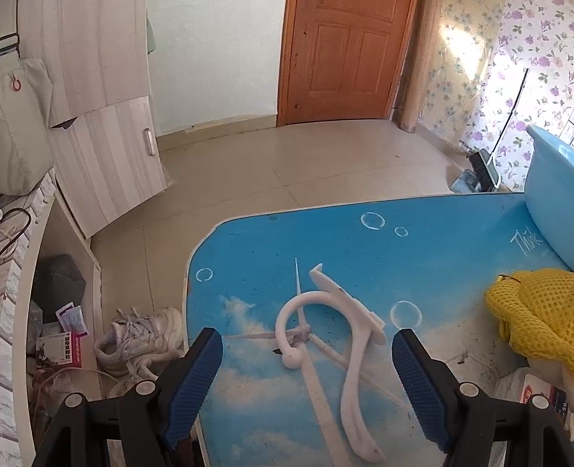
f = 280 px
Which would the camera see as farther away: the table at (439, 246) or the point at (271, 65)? The point at (271, 65).
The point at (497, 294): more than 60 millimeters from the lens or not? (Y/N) Y.
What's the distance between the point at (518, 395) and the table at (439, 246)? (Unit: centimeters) Roughly 12.7 centimeters.
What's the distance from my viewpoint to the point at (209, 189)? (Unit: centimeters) Roughly 111.4 centimeters.
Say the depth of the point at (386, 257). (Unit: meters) Roughly 0.175 meters.
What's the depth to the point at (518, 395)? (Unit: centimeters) Roughly 7.5 centimeters.
